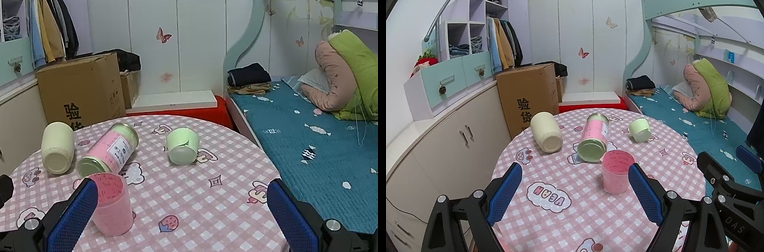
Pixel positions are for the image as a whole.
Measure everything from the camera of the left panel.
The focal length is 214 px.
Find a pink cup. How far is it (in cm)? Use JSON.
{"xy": [112, 205], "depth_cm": 22.8}
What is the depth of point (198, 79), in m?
1.787
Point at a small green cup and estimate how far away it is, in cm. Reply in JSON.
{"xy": [182, 146], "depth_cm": 36.6}
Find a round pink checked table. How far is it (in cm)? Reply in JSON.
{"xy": [197, 225], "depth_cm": 26.5}
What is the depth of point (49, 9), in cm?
111.0
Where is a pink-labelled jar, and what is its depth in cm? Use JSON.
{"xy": [107, 150], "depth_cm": 34.0}
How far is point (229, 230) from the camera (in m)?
0.249
